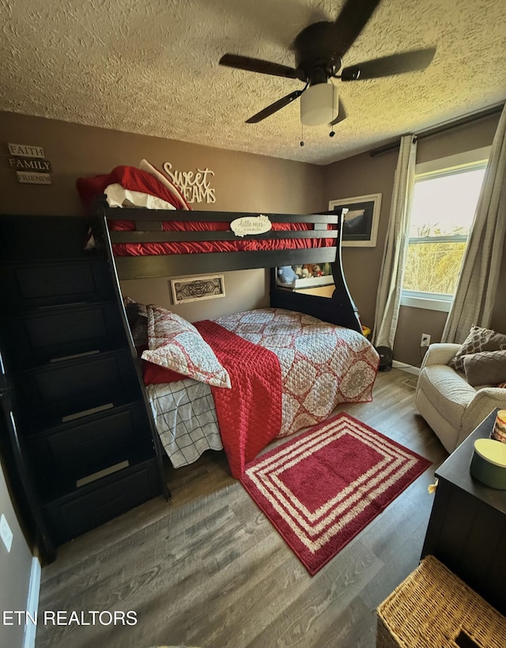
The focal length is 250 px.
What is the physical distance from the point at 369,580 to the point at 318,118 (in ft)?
7.39

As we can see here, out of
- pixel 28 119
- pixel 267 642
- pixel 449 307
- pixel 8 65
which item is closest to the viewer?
pixel 267 642

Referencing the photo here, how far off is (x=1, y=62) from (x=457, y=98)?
110 inches

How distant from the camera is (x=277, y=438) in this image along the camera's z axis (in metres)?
1.98

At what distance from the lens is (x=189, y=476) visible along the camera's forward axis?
1.71 metres

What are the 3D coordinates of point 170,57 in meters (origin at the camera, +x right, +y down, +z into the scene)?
(-0.42, -1.36, 1.29)

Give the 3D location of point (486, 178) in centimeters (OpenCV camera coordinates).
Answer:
(188, -117, 203)

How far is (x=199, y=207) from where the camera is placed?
2.64 meters

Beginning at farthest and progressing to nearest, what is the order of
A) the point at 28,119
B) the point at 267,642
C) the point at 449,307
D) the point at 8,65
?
the point at 449,307 → the point at 28,119 → the point at 8,65 → the point at 267,642

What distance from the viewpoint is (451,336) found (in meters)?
2.38

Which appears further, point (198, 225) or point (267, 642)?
point (198, 225)

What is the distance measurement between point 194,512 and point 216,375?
0.79 meters

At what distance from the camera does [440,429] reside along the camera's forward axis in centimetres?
183

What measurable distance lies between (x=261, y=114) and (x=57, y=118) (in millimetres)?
1576

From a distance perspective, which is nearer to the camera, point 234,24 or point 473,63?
point 234,24

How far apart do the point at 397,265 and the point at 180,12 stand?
8.53 feet

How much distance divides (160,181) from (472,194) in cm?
267

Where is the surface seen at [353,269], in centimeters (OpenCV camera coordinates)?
(131, -72, 329)

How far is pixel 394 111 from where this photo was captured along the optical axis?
6.50 feet

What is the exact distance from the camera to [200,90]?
1590 mm

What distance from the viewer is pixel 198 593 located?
1124 millimetres

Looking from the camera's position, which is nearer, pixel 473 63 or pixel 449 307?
pixel 473 63

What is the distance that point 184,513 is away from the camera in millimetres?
1470
